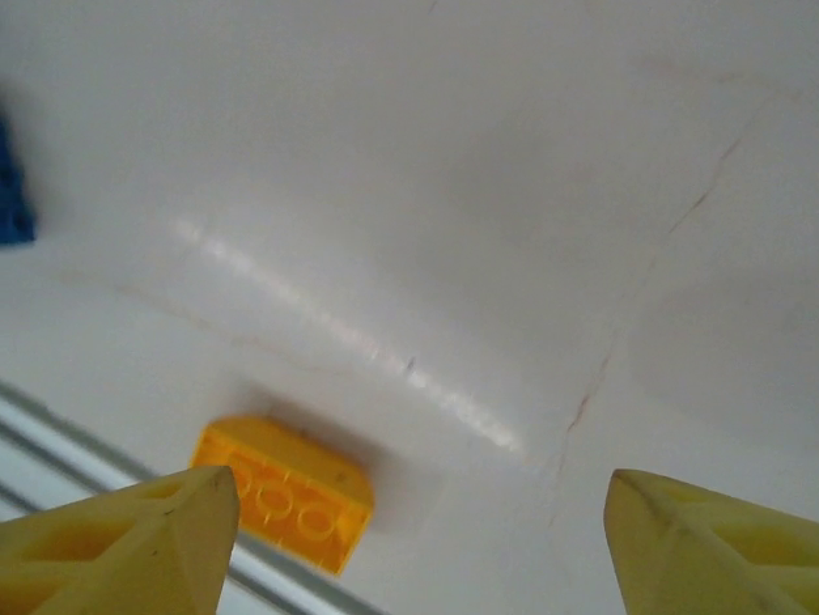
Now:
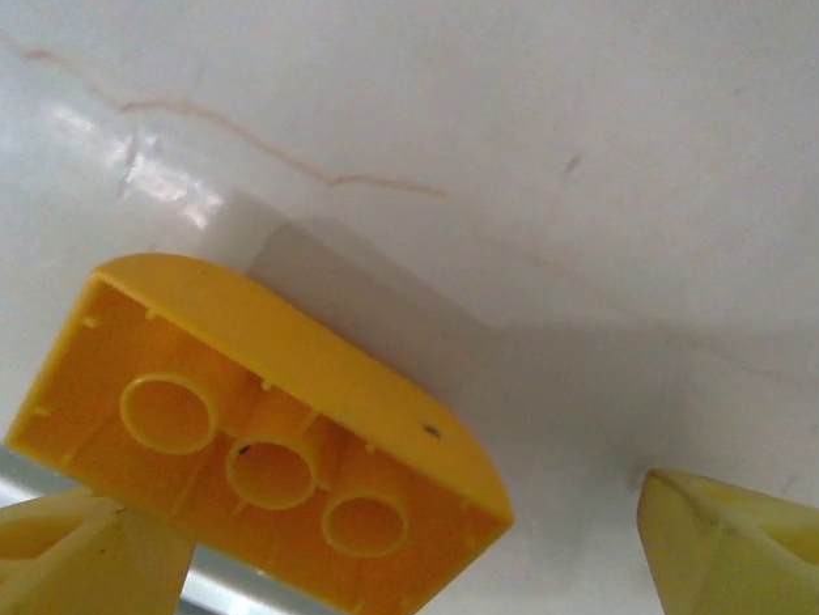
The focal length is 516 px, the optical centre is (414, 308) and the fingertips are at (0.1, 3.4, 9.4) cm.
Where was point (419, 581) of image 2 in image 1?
[343, 547]
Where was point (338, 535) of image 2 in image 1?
[305, 528]
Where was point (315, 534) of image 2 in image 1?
[296, 529]
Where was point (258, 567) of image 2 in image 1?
[276, 543]
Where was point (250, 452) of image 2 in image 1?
[264, 493]
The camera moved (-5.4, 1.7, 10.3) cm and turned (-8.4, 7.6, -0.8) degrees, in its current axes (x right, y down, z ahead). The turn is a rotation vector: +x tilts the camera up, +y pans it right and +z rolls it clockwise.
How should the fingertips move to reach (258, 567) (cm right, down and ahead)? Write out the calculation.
Match in image 1: (276, 543)
Lens distortion: small
Without the rotation = (276, 543) rotated by (8.4, -7.6, 0.8) degrees = (206, 463)
Shift in y = 463 − 567 = -104 px
Pixels from centre = 463 − 308 = 155 px
Depth = (focal length × move down − pixels from centre × move ahead) / shift = (516 × 1.7 − 155 × 10.3) / (-104) = (877.2 − 1596.5) / (-104) = -719.3 / (-104) = 6.9 cm
Right of the camera = (x − centre x) × depth / focal length = (258 − 414) × 6.9 / 516 = -2.1 cm
Down from the camera = (y − centre y) × depth / focal length = (567 − 308) × 6.9 / 516 = 3.5 cm
From the fingertips = (right, down, depth) − fingertips = (-2.1, 3.5, 6.9) − (0.1, 3.4, 9.4) = (-2.2, 0.1, -2.5) cm
Between the fingers? maybe
